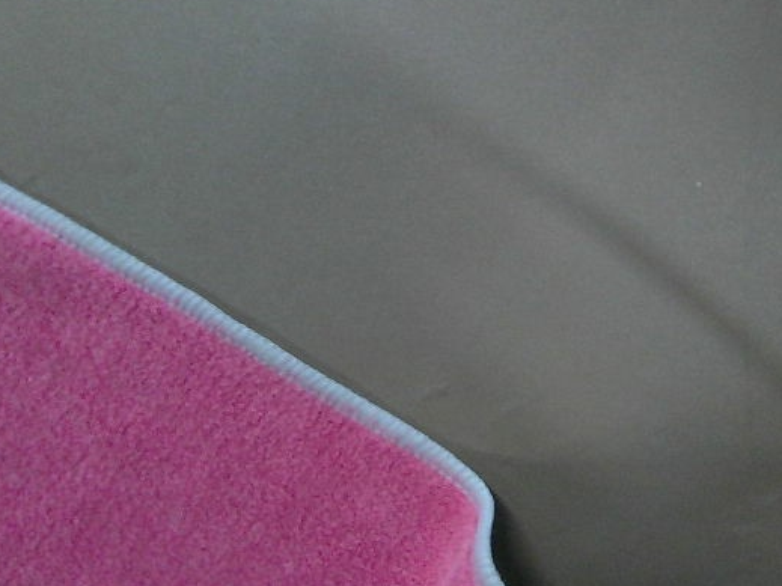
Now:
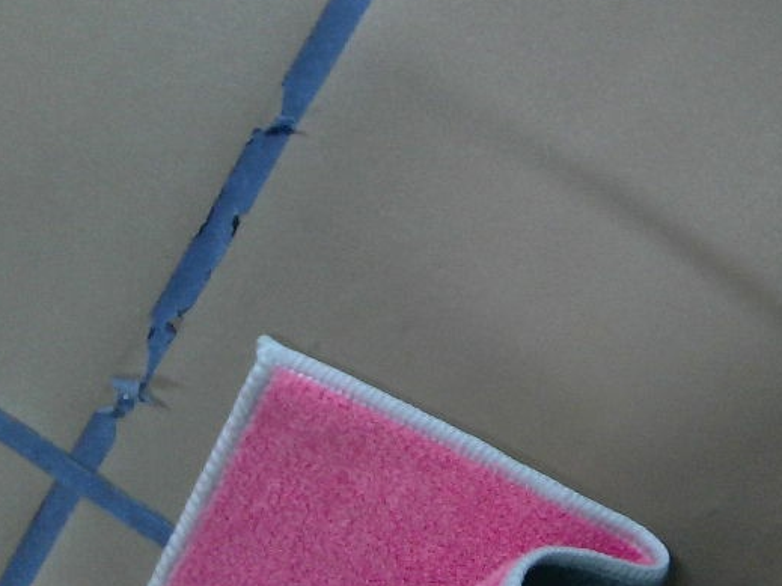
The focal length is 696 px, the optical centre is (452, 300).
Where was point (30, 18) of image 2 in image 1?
out of view
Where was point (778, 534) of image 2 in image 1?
[500, 416]
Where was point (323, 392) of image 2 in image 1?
[28, 228]
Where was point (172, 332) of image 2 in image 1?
out of view
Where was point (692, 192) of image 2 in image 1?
[429, 44]
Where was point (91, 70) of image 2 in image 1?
out of view
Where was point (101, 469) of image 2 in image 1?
out of view
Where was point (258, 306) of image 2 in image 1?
out of view
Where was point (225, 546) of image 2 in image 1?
out of view
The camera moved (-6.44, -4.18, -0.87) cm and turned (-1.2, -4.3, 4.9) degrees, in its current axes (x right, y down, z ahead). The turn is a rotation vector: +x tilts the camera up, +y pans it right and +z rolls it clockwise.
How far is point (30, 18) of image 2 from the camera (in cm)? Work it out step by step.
Match in image 1: out of view, so can't triangulate
Estimated depth: about 20.2 cm
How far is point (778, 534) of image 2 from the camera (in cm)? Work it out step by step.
Match in image 1: (500, 416)
Lens distortion: small
With the camera's turn undone = (500, 416) rotated by (1.2, 4.3, -4.9) degrees = (562, 395)
Shift in x = 562 - 778 = -216 px
Pixels from centre = 562 - 452 = 110 px
Depth = (focal length * move right - pixels from centre * move ahead) / shift = (696 * (-6.44) - 110 * (-0.87)) / (-216) = (-4482.24 - (-95.7)) / (-216) = -4386.54 / (-216) = 20.3 cm
